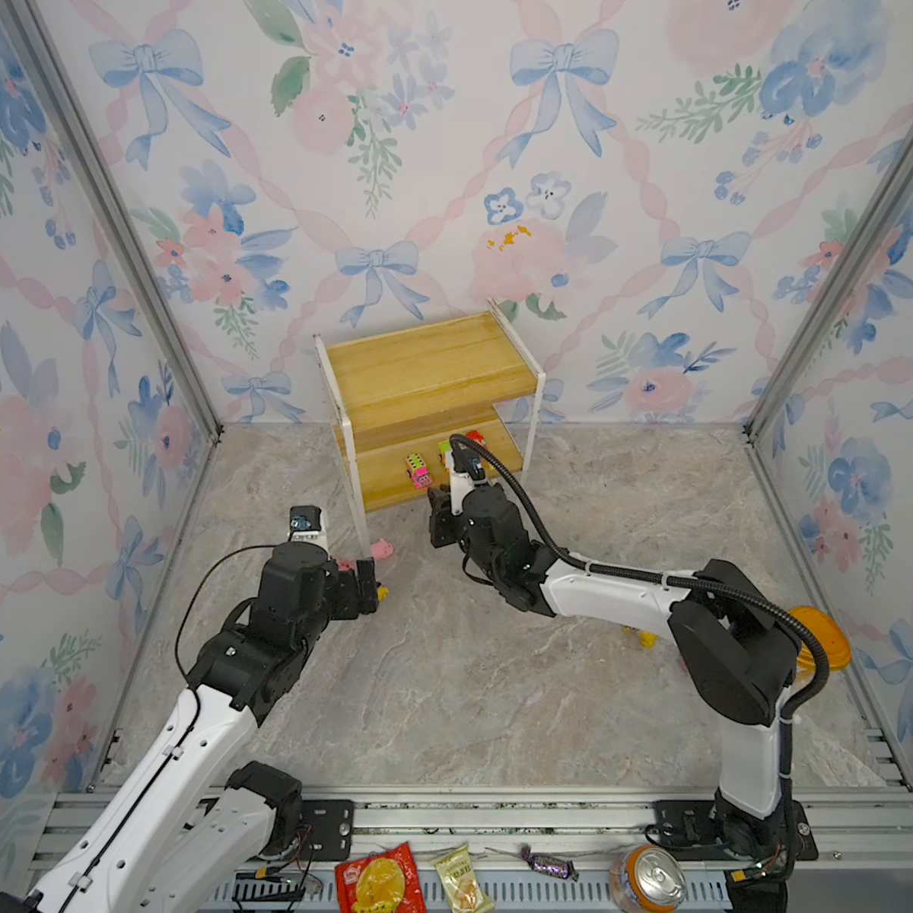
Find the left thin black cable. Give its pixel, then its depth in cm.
(198, 701), 49.7 cm
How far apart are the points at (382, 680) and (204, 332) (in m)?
0.73
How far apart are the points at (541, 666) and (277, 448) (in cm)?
69.3
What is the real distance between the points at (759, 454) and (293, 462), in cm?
101.1
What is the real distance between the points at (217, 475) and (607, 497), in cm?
79.0
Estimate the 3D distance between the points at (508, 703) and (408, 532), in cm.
36.0
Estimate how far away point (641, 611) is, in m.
0.57
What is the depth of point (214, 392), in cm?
120.6
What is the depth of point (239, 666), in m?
0.53
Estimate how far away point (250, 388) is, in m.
1.20
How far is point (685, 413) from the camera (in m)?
1.25
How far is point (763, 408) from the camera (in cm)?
120.6
